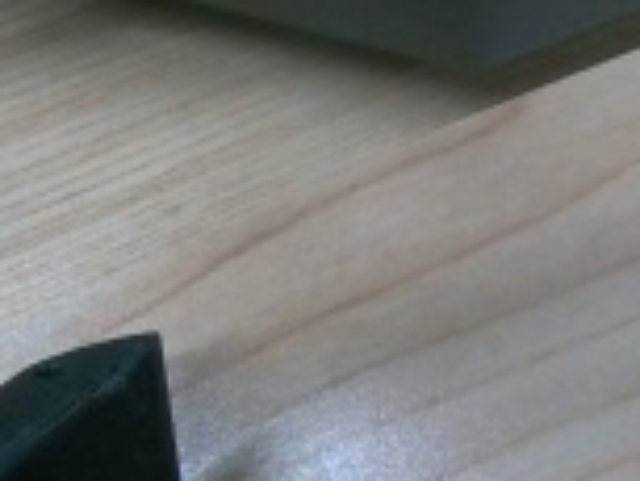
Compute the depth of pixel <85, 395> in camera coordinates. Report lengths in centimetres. Approximately 7.9 centimetres.
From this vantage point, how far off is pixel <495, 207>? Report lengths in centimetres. Looks like 12.4 centimetres.
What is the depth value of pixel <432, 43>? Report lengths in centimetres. About 11.8 centimetres from the camera.
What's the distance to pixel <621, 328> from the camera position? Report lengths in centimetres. Its depth is about 11.2 centimetres.
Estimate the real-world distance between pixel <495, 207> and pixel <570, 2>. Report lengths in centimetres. Approximately 2.9 centimetres.
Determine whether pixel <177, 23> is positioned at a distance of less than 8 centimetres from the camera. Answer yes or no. no
